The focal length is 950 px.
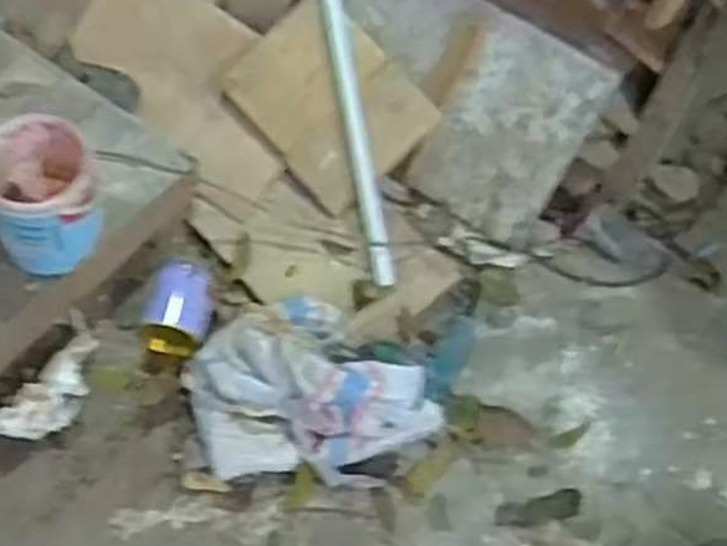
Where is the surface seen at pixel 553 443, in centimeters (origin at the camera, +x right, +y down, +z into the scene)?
(33.3, 31.5, 176.0)

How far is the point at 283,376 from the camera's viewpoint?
1.589 meters

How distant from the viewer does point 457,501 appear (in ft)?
5.384

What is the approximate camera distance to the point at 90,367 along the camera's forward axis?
1685 mm

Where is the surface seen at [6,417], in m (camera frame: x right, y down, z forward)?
(-0.612, 0.245, 1.543)

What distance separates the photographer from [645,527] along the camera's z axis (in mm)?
1665

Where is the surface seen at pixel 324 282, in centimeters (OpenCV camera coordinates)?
(-8.1, 2.5, 180.1)

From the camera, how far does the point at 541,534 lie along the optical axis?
163.5 cm

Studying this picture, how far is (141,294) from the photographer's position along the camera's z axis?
1.778 meters

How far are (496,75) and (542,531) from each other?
83.1 centimetres

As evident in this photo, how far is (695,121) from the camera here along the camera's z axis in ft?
8.217

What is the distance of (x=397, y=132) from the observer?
180.6cm

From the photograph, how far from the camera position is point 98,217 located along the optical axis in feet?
5.481

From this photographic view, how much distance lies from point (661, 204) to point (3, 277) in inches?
56.03

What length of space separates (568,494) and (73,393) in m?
0.873
